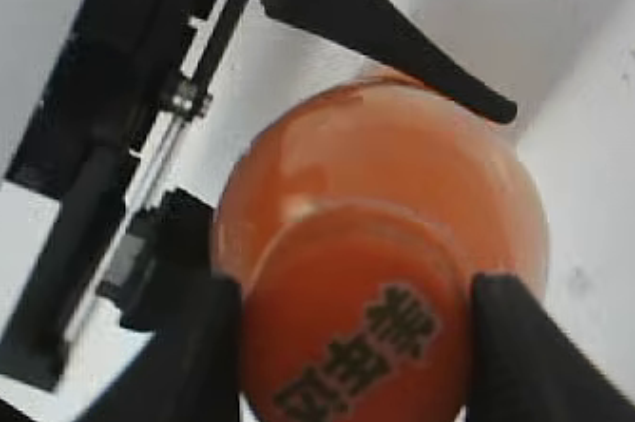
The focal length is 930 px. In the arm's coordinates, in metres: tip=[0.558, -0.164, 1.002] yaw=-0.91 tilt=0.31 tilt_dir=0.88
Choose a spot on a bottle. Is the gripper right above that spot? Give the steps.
Bottle: pixel (365, 210)
Spot straight below the gripper: (358, 353)
Error right in the image ≈ 0.001 m
Error up in the image ≈ 0.019 m
Image right, in the arm's axes = (cos(yaw), sin(yaw)) = (cos(-0.91), sin(-0.91)) = (0.614, -0.790)
Image up, in the arm's axes = (-sin(yaw), cos(yaw)) = (0.790, 0.614)
Move = error right × image right + error up × image up = 0.001 × (0.614, -0.790) + 0.019 × (0.790, 0.614) = (0.016, 0.011) m
New position = tip + move = (0.558, -0.164) + (0.016, 0.011) = (0.574, -0.153) m
Length of the move = √(0.016² + 0.011²) = 0.019 m
Lined up (within 0.02 m)? 0.019 < 0.02, so yes
